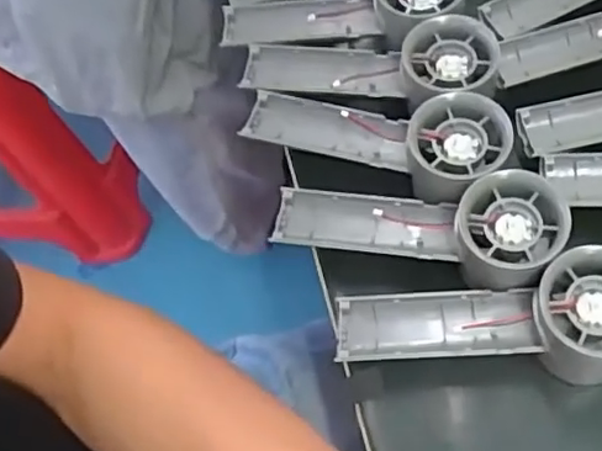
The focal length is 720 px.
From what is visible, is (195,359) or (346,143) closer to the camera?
(195,359)

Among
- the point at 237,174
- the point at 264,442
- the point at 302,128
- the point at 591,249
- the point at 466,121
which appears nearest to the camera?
the point at 264,442

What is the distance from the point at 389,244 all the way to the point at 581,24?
0.19 meters

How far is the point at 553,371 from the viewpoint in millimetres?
360

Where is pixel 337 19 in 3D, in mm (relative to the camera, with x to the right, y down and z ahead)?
(24, -134, 464)

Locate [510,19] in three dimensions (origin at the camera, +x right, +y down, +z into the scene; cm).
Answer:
(13.9, -13.8, 45.7)

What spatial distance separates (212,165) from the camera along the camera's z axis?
946 millimetres

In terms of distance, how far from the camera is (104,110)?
0.74m

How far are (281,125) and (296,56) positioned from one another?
0.05 m

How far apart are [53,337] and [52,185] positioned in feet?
2.56

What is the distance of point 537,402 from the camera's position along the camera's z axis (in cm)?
37.7

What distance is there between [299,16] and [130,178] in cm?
77.0

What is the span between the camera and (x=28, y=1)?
65.5 cm

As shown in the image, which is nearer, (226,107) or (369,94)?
(369,94)

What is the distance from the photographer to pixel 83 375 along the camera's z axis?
0.34 metres

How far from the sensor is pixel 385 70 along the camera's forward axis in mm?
436

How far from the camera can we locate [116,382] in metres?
0.34

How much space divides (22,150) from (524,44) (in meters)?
0.76

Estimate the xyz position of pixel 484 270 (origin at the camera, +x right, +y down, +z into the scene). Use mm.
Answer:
(97, 24, 368)

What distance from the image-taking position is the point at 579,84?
1.344 ft

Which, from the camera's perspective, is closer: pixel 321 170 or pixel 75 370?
pixel 75 370

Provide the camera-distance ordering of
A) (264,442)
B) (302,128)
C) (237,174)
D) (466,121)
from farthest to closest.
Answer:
(237,174), (302,128), (466,121), (264,442)

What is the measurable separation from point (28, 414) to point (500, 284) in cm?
23.2
